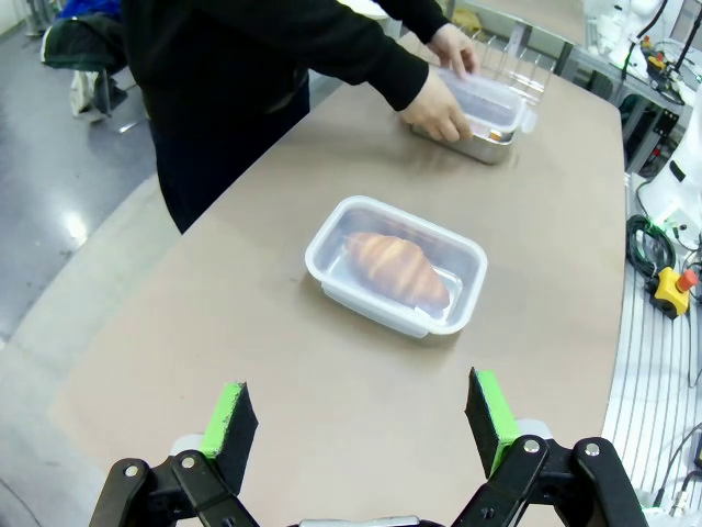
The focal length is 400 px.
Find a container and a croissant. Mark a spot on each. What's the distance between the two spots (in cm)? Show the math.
Container: at (456, 258), depth ≈ 47.1 cm
Croissant: at (393, 264), depth ≈ 45.9 cm
Difference across the image ≈ 8.0 cm
Depth difference = 47.1 − 45.9 = 1.2 cm
Straight-line distance = √(difference across the image² + depth difference²) = √(8.0² + 1.2²) = 8.1 cm
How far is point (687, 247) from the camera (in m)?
0.724
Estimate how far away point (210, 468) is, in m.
0.092
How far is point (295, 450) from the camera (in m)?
0.371
